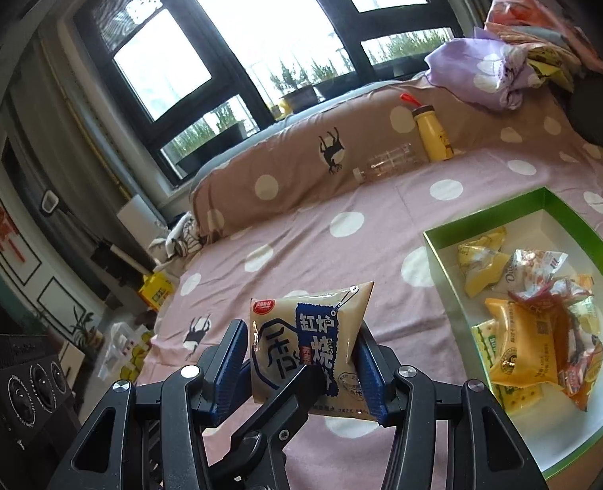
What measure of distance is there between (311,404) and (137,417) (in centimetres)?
7.7

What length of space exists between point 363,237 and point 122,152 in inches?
55.00

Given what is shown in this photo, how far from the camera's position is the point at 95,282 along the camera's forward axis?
1729 millimetres

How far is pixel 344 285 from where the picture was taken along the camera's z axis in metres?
0.353

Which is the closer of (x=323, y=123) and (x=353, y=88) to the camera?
(x=323, y=123)

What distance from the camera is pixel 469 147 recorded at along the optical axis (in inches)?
18.64

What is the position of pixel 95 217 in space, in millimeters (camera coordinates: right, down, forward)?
(-1240, -193, 1087)

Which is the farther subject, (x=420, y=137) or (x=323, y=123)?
(x=323, y=123)

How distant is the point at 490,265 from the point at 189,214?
85.3 centimetres

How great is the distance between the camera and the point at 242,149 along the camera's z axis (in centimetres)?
68.4

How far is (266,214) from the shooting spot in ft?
2.272

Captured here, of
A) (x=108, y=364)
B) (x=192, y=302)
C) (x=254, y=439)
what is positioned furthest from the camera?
(x=108, y=364)

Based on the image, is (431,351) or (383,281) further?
(383,281)

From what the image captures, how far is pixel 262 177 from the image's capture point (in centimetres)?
65.8

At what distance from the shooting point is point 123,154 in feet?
3.474

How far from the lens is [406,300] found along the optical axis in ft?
0.928

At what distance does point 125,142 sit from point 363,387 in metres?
1.537

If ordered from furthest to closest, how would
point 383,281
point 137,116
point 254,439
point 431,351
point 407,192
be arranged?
point 137,116
point 407,192
point 383,281
point 431,351
point 254,439

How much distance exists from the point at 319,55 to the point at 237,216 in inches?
40.54

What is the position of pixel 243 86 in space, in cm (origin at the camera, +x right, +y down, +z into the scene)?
(-29.0, -81.9, 104.0)

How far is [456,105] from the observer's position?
1.482 feet

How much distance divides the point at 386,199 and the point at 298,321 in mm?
414

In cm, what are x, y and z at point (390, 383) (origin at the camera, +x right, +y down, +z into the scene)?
(3.1, 4.8, 7.1)
